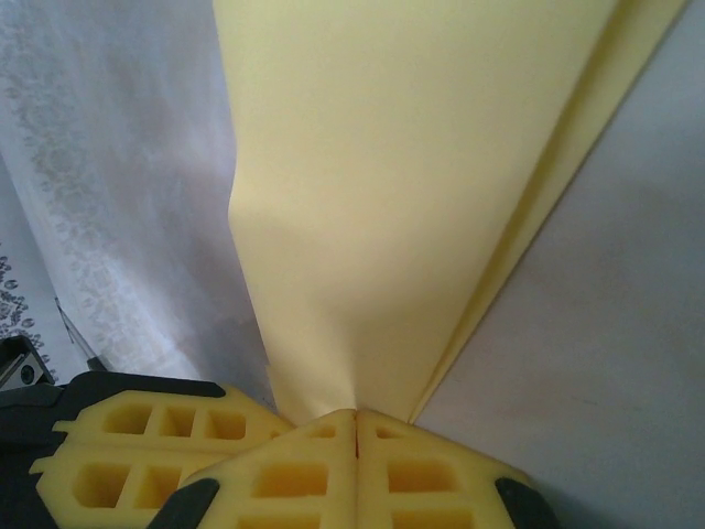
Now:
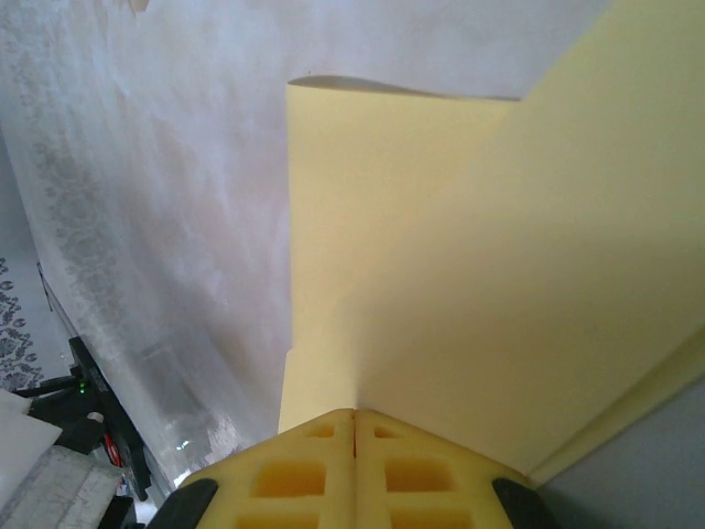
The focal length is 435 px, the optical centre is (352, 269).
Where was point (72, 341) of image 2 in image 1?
[90, 361]
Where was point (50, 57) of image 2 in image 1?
[24, 53]
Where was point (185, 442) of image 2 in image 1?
hidden
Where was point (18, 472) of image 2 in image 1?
out of view
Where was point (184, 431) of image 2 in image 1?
hidden
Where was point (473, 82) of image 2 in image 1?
out of view
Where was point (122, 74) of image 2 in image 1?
[73, 18]
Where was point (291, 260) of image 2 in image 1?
[225, 110]
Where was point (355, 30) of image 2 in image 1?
out of view
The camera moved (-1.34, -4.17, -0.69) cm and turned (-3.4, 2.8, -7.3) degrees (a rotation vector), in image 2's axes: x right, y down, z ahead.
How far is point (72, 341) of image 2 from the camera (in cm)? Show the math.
In image 1: (90, 361)
Lens distortion: small
Corrected for the turn = (90, 361) rotated by (3.4, -2.8, 7.3) degrees = (54, 301)
Parallax in y = 301 − 341 = -40 px
Pixels from centre = 301 − 269 = 32 px
Depth = (focal length × move down − pixels from centre × move ahead) / parallax = (435 × (-4.17) − 32 × (-0.69)) / (-40) = (-1813.95 − (-22.08)) / (-40) = -1791.87 / (-40) = 44.8 cm
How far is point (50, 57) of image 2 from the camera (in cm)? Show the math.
In image 1: (24, 53)
Lens distortion: small
Corrected for the turn = (24, 53) rotated by (3.4, -2.8, 7.3) degrees = (11, -34)
Parallax in y = -34 − 57 = -91 px
Pixels from centre = -34 − 269 = -303 px
Depth = (focal length × move down − pixels from centre × move ahead) / parallax = (435 × (-4.17) − (-303) × (-0.69)) / (-91) = (-1813.95 − 209.07) / (-91) = -2023.02 / (-91) = 22.2 cm
